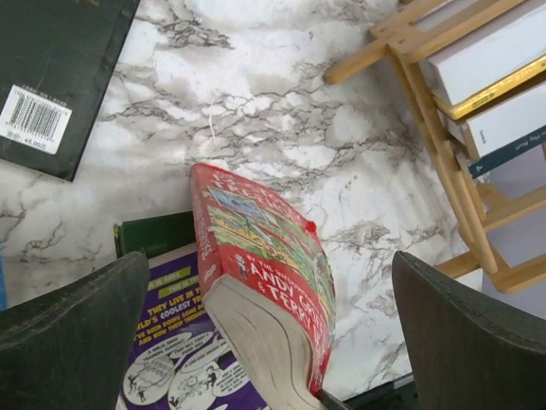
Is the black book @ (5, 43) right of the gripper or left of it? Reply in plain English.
Should be left.
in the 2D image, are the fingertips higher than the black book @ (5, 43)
No.
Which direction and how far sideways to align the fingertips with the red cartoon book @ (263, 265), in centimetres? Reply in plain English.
For the red cartoon book @ (263, 265): 0.5 cm left.
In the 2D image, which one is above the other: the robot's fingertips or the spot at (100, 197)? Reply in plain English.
The spot at (100, 197) appears above the robot's fingertips in the 2D image.
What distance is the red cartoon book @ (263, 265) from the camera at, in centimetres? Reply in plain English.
It's roughly 20.1 cm from the lens.
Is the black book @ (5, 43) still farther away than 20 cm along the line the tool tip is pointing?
No.
